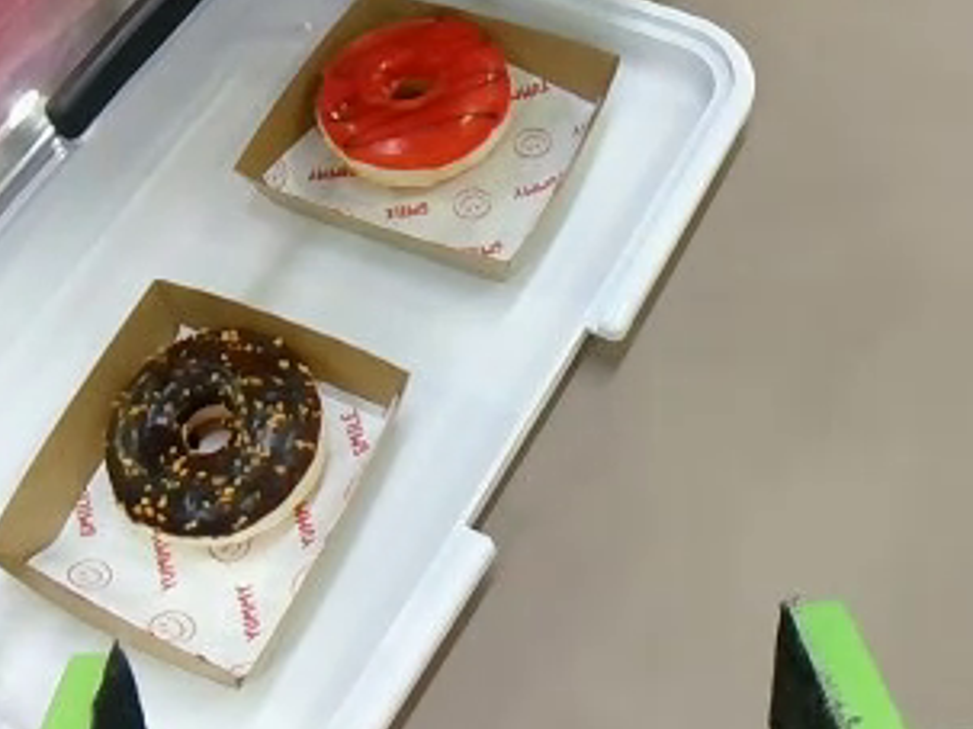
To reach the red-iced donut at column 415, row 101, which way would the chocolate donut at column 216, row 422 need to slide across the image, right or left?
right

Can you tell me if the red-iced donut at column 415, row 101 is too wide for a gripper that opens to 19 centimetres? Return a boolean.
false

Does the chocolate donut at column 216, row 422 need to move down or up in the image so that it reaches the red-iced donut at column 415, row 101?
up

